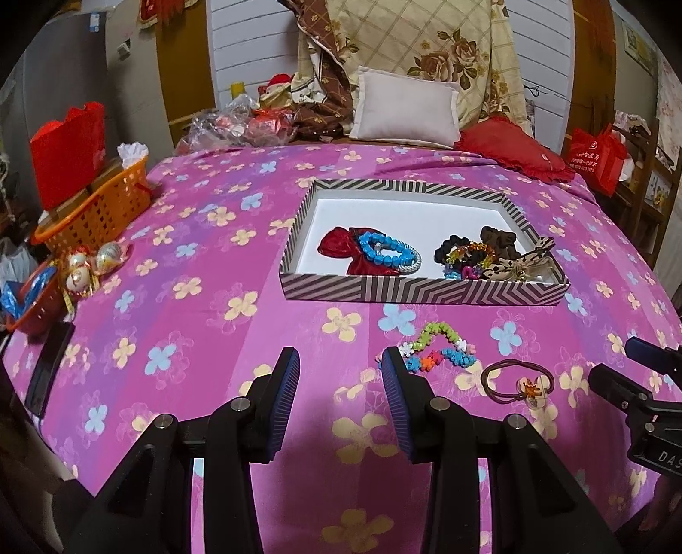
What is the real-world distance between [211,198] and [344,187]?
0.885 ft

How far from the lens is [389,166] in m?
0.490

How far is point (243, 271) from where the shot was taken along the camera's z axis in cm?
29.8

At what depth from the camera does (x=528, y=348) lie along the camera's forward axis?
0.668 ft

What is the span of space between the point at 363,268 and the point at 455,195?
23.7 centimetres

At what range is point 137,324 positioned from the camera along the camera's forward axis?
0.237m

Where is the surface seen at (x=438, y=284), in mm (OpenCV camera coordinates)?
(88, 6, 228)

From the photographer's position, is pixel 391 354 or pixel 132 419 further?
pixel 132 419

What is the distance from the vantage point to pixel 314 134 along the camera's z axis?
2.733 ft

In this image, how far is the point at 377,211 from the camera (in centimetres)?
38.0

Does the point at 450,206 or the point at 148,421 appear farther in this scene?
the point at 450,206

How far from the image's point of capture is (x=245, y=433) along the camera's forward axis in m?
0.066

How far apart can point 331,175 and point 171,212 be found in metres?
0.324

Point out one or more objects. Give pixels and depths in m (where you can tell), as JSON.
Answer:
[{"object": "pink flowered bedspread", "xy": [204, 324], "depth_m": 0.240}, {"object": "red scrunchie", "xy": [342, 245], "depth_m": 0.303}, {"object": "striped box", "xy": [423, 294], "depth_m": 0.239}, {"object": "multicolour bead bracelet", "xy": [440, 350]}]

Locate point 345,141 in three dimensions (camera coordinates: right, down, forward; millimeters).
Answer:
(15, -469, 833)

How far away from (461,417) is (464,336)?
0.567 ft

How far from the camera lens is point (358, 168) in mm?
491

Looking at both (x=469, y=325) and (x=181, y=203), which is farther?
(x=181, y=203)
